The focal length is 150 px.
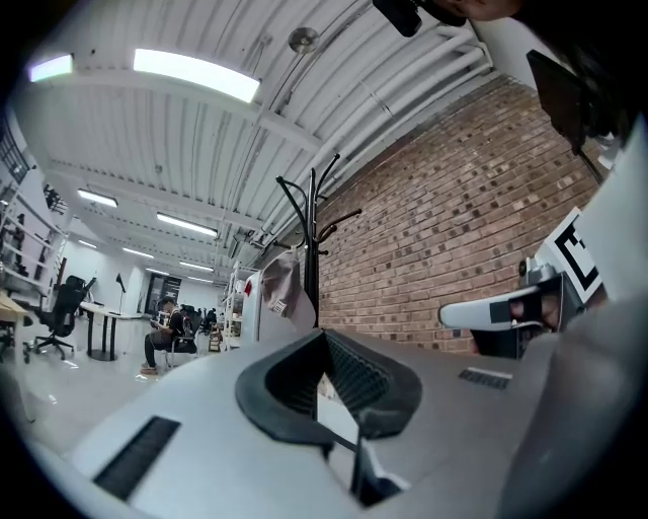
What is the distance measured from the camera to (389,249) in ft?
3.447

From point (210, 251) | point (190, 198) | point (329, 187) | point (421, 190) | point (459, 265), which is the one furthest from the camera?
point (210, 251)

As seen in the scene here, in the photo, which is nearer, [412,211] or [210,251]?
[412,211]

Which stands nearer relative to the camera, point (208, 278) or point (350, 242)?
point (350, 242)

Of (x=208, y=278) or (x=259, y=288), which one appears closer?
(x=259, y=288)

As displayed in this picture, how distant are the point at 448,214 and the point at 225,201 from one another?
9.914 ft

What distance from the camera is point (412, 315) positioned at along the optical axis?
0.810 metres

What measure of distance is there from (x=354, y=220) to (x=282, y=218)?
4.209 ft

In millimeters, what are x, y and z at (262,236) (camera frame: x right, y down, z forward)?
(-1239, -425, 2939)

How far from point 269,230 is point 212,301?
3.083 metres

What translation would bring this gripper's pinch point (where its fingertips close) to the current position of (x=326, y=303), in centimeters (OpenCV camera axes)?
(1.4, 39.3, 134.0)

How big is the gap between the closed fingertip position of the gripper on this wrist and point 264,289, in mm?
413

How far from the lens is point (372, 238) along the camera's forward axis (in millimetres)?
1200

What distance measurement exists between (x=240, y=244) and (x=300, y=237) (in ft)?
5.997

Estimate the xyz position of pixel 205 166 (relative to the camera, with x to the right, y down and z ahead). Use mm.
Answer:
(-1661, -1270, 1621)

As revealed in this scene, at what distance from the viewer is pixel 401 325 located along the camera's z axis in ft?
2.775

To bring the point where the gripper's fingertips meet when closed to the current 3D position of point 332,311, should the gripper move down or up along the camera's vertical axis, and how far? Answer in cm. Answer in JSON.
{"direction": "down", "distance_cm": 44.3}

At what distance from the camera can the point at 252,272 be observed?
2665 mm

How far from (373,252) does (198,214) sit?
9.694 feet

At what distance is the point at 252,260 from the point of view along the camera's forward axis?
3.915 meters

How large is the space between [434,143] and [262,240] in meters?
3.045

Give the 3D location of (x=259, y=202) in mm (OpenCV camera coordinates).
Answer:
(-1119, -965, 2451)

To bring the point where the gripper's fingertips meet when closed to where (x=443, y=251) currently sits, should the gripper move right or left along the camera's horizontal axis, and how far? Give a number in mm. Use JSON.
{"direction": "right", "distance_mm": 678}

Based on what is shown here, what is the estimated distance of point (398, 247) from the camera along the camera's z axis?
99.3cm

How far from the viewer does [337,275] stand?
1.424 meters

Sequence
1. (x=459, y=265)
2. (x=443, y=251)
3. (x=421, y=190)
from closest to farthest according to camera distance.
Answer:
(x=459, y=265), (x=443, y=251), (x=421, y=190)

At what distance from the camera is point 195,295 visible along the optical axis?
345.4 cm
